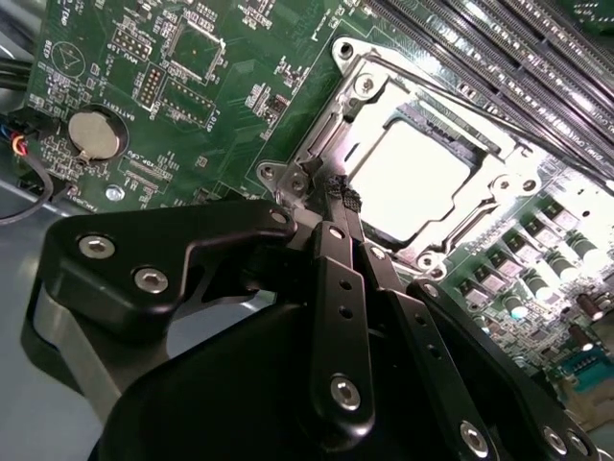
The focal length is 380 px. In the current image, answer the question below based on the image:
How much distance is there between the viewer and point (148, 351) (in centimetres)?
7.0

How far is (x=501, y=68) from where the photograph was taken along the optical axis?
133 mm

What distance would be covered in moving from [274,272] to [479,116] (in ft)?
0.33

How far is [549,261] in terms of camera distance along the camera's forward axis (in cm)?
17.8

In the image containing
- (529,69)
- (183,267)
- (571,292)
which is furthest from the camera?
(571,292)

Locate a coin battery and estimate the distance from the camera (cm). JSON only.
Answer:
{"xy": [97, 134], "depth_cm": 14.9}

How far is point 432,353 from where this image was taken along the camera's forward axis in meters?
0.09

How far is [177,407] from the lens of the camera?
57 mm

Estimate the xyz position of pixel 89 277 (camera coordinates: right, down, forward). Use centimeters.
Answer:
(-3.8, 0.9, 6.6)

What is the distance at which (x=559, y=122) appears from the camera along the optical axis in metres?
0.14

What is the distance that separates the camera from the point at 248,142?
6.06 inches

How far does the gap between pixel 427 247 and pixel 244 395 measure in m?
0.13

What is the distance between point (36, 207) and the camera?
0.15 meters

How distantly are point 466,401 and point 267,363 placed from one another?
39 mm

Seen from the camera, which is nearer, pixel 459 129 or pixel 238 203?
pixel 238 203

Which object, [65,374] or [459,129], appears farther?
[459,129]

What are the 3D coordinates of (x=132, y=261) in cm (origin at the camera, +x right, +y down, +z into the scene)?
(-3.3, 0.6, 7.3)

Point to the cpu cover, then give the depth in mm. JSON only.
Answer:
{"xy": [422, 105], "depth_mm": 139}

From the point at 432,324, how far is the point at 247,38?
0.11 meters
